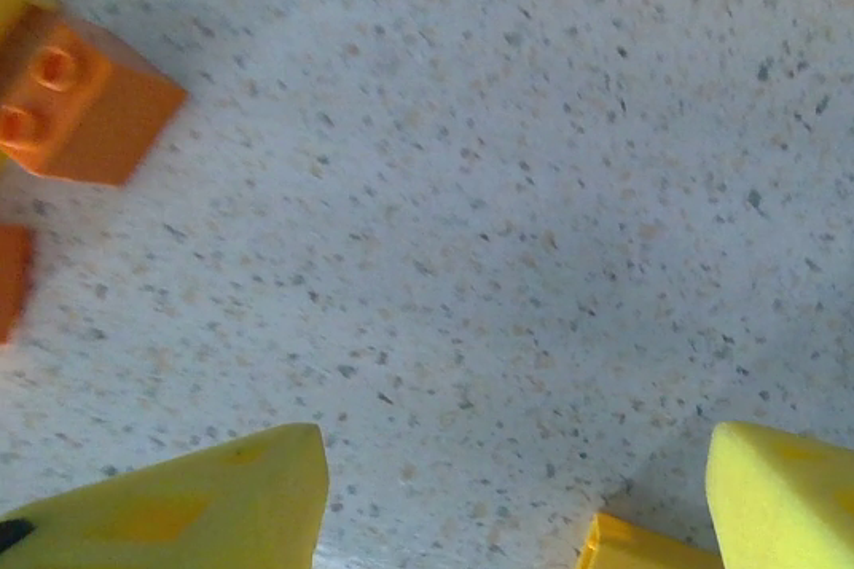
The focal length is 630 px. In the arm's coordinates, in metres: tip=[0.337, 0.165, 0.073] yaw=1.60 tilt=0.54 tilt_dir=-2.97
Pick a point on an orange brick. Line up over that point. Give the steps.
Orange brick: pixel (13, 239)
Spot straight below the gripper: (535, 381)
Error right in the picture ≈ -0.137 m
Error up in the picture ≈ 0.037 m
Picture right, in the arm's axes = (cos(yaw), sin(yaw)) = (cos(1.60), sin(1.60)) = (-0.029, 1.000)
Picture up, in the arm's axes = (-sin(yaw), cos(yaw)) = (-1.000, -0.029)
Move = error right × picture right + error up × picture up = -0.137 × (-0.029, 1.000) + 0.037 × (-1.000, -0.029) = (-0.033, -0.138) m
Goal = tip + move = (0.337, 0.165) + (-0.033, -0.138) = (0.304, 0.027) m
Distance to move = √((-0.033)² + (-0.138)²) = 0.142 m
Already lined up (within 0.02 m)? 0.142 ≥ 0.02, so no
